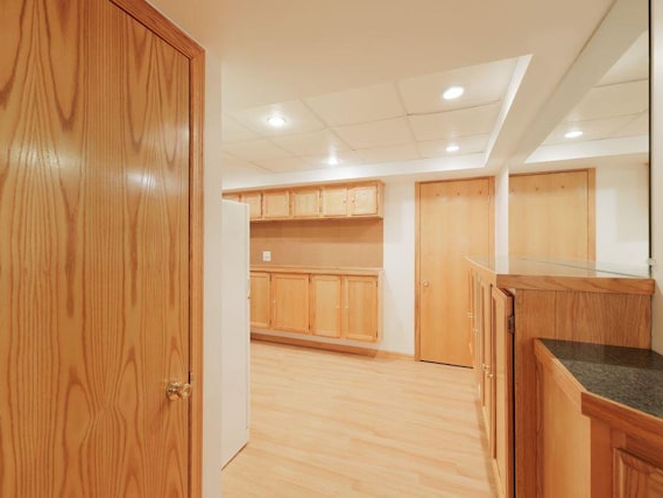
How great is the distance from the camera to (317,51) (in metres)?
1.20

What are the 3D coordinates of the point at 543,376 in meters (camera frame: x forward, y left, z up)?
(1.04, -0.73, -0.44)

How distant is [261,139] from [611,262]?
8.43ft

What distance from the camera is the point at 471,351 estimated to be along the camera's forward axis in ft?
10.4

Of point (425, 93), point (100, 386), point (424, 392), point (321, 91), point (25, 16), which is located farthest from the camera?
point (424, 392)

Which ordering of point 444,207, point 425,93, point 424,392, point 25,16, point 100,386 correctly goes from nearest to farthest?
point 25,16, point 100,386, point 425,93, point 424,392, point 444,207

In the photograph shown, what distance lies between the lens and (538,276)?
1054mm

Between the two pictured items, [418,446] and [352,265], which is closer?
[418,446]

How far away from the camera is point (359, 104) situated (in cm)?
204

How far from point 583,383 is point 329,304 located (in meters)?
3.16

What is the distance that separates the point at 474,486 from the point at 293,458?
3.61 ft

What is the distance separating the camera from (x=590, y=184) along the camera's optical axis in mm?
1611

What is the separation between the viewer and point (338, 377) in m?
3.15

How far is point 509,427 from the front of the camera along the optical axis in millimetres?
1144

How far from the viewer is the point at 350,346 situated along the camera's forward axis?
3.90m

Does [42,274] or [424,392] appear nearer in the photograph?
[42,274]

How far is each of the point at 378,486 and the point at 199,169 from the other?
1.96 metres

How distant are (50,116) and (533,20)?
155cm

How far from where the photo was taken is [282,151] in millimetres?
3042

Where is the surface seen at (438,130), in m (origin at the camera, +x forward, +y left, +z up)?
(2.48, -0.89, 0.99)

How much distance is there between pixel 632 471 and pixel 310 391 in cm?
255

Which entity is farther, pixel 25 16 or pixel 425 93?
pixel 425 93

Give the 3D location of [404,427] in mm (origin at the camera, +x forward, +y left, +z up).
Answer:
(2270, -559, -1371)
